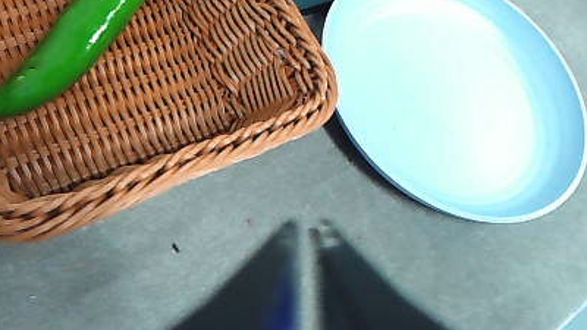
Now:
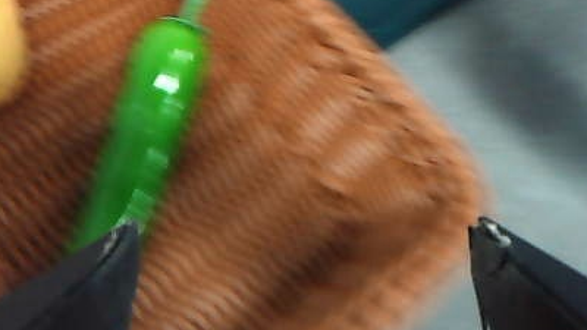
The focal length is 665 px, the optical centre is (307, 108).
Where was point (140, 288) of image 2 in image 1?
[66, 111]
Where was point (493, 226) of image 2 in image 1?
on the gripper
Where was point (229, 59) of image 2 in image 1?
out of view
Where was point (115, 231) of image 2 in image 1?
on the gripper
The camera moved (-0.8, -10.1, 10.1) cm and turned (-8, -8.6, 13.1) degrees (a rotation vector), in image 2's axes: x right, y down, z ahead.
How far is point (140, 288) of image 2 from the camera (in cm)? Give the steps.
Same point in image 1: (66, 111)
Lens distortion: small
Without the rotation = (66, 111) rotated by (8, 8.6, -13.1) degrees = (169, 62)
Disparity in y = 62 - 288 = -226 px
Pixels from centre = 62 - 108 = -46 px
Depth = (focal length * move down - pixels from centre * move ahead) / disparity = (665 * (-10.1) - (-46) * 10.1) / (-226) = (-6716.5 - (-464.6)) / (-226) = -6251.9 / (-226) = 27.7 cm
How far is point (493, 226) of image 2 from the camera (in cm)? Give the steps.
Same point in image 1: it moves with the camera, so can't triangulate
Estimated depth ~ 12.7 cm
